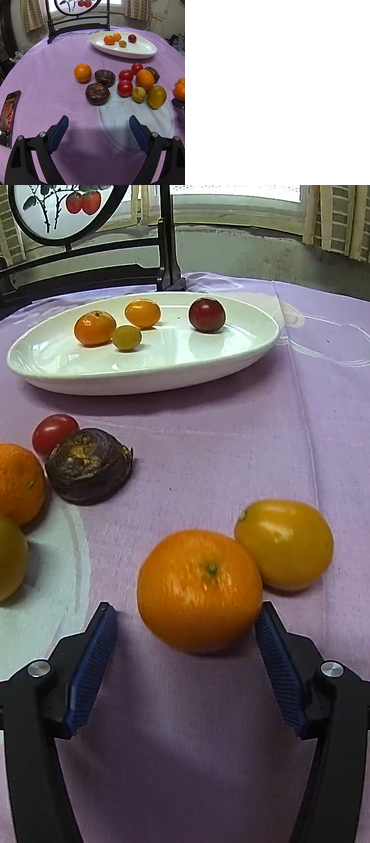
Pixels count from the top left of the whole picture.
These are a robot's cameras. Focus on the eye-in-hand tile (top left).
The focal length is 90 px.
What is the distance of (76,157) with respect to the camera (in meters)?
0.100

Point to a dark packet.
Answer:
(7, 116)

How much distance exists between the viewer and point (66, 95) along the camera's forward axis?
16.7 centimetres

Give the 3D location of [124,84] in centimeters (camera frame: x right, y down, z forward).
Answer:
(5.5, -1.5, 14.4)

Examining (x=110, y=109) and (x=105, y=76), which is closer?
(x=110, y=109)

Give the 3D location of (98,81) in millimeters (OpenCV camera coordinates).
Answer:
(12, -20, 167)

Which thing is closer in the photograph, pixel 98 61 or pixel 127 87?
pixel 127 87

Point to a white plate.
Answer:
(135,51)

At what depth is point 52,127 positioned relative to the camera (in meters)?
0.084

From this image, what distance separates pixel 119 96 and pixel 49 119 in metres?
0.136

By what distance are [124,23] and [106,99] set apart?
1.162 metres

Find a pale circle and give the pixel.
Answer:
(135,114)

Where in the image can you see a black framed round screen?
(78,18)

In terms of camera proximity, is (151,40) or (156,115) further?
(151,40)

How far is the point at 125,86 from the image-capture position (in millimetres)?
142

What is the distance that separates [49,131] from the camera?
7.9 cm

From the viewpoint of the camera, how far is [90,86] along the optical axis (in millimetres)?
150

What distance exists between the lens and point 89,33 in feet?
1.291

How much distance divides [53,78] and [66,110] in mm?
101

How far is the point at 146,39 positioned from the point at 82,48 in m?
0.359

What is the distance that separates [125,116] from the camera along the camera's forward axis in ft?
0.432
